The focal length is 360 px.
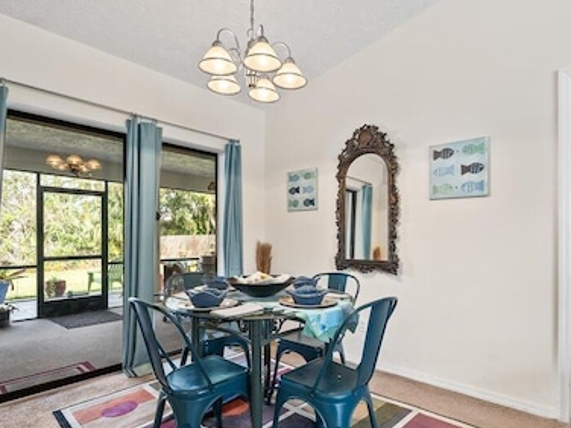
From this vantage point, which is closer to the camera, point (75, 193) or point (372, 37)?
point (372, 37)

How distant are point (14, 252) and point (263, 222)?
3.24m

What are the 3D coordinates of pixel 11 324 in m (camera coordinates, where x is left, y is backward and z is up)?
(3.47, -4.77, -1.43)

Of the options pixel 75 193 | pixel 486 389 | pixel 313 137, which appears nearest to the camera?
pixel 486 389

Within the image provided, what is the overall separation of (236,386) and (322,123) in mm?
2721

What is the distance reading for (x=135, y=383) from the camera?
9.63 feet

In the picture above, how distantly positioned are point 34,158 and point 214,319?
14.8 feet

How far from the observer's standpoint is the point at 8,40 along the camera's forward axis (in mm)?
2711

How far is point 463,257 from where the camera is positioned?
2698 millimetres

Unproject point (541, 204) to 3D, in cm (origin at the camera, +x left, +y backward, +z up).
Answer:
(-174, -236, 6)

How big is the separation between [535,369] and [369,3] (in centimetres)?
296

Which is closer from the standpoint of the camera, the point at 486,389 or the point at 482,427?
the point at 482,427

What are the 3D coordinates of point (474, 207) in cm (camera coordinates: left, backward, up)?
(-144, -266, 4)

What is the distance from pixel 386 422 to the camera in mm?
2197

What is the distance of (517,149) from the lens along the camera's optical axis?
2.47 meters

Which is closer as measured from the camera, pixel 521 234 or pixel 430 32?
pixel 521 234

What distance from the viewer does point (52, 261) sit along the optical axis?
197 inches

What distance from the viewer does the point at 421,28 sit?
303 centimetres

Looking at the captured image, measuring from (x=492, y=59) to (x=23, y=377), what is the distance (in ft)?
14.8

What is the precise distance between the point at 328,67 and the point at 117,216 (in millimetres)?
3203

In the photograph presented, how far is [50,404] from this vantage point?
102 inches

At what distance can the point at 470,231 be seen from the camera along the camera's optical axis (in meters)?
2.68

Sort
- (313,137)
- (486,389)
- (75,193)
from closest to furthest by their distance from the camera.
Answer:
1. (486,389)
2. (313,137)
3. (75,193)
